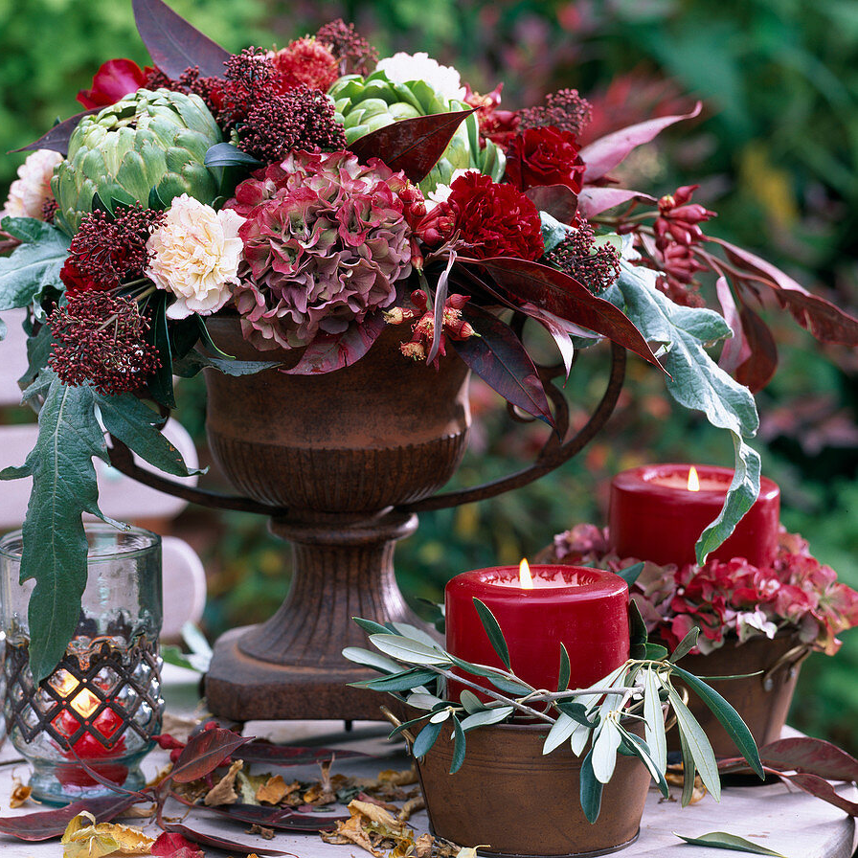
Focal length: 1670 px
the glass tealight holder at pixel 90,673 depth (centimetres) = 96.4
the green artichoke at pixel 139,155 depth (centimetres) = 91.0
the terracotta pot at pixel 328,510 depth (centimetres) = 101.9
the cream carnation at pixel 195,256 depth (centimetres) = 88.2
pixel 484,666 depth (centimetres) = 88.1
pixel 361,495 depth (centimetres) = 100.3
